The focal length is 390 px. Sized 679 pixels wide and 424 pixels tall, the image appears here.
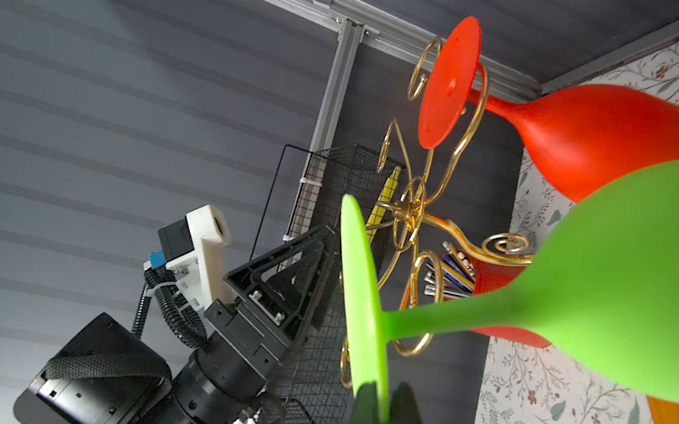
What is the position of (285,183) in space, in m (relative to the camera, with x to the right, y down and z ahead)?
(-0.084, -0.046, 0.650)

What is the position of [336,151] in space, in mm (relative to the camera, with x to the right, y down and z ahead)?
(-2, -99, 655)

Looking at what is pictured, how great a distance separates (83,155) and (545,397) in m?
0.723

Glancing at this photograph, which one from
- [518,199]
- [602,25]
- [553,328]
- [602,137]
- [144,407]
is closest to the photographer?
[553,328]

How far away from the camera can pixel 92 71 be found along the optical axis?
0.601 meters

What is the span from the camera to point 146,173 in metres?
0.612

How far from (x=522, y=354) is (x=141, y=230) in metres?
0.598

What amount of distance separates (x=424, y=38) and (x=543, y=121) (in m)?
0.510

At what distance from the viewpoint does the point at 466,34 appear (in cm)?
21.4

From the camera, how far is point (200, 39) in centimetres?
62.8

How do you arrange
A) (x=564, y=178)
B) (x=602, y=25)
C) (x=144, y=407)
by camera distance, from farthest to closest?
(x=602, y=25) → (x=144, y=407) → (x=564, y=178)

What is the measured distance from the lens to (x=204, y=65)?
0.629 meters

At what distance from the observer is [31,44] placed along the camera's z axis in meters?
0.587

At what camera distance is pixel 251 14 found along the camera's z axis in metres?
0.643

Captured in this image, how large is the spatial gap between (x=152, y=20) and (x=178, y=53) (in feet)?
0.187

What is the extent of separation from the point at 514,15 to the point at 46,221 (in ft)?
2.392

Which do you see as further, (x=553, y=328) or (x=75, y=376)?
(x=75, y=376)

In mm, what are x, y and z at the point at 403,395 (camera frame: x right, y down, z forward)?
(15, 38, 89)

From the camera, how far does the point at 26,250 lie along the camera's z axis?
1.920 ft

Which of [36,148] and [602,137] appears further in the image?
[36,148]

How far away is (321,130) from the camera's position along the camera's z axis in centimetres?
64.5

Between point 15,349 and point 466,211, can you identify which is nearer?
point 15,349

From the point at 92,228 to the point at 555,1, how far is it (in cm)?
72.1
